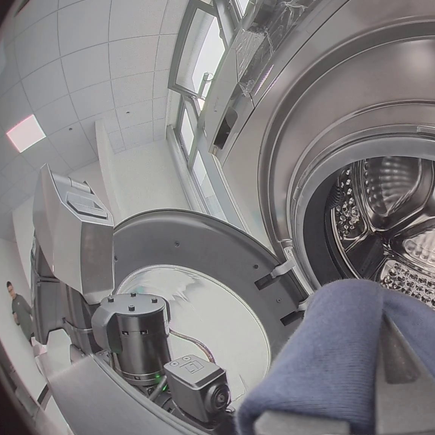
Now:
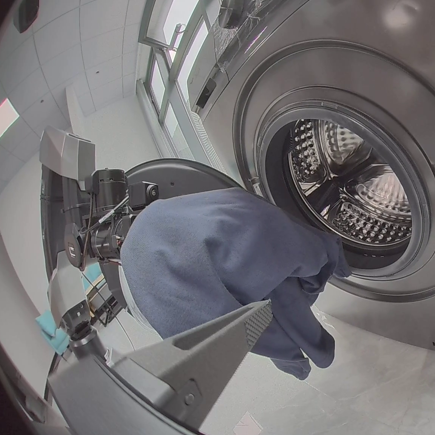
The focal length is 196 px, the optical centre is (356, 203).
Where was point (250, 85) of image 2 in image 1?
[285, 110]
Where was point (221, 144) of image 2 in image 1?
[243, 195]
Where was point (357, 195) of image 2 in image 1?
[405, 252]
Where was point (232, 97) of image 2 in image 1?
[257, 130]
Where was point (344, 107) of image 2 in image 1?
out of view
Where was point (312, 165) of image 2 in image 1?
[351, 219]
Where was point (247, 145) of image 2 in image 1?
[276, 195]
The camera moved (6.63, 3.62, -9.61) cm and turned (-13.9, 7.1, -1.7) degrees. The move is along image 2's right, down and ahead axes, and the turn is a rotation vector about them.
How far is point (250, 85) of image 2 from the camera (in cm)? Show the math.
Same point in image 1: (285, 110)
Lens distortion: too large to triangulate
Depth by eye: about 24.2 cm
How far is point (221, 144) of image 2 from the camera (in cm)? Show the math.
Same point in image 1: (243, 195)
Lens distortion: too large to triangulate
Depth by eye: about 37.1 cm
